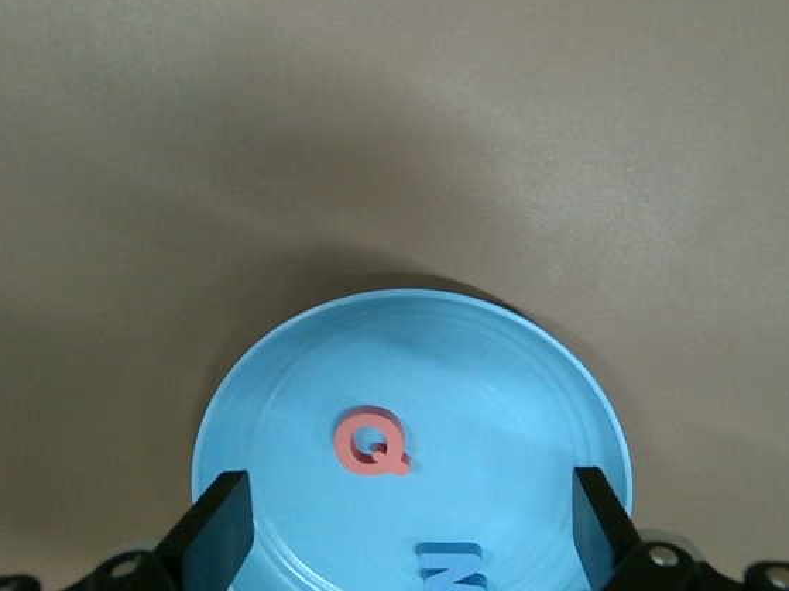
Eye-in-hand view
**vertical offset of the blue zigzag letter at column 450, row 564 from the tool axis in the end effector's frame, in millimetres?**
It's 92 mm down.

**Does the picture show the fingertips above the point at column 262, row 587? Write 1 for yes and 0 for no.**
1.

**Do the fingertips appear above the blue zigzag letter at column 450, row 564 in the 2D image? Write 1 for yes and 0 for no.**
1.

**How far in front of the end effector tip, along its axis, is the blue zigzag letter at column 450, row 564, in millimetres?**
Around 91 mm to go.

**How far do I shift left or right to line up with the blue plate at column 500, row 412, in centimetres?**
Something like 3.6 cm to the right.

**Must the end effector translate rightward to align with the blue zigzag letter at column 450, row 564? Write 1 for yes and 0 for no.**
1

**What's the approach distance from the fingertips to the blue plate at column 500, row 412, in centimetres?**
9.0 cm ahead.

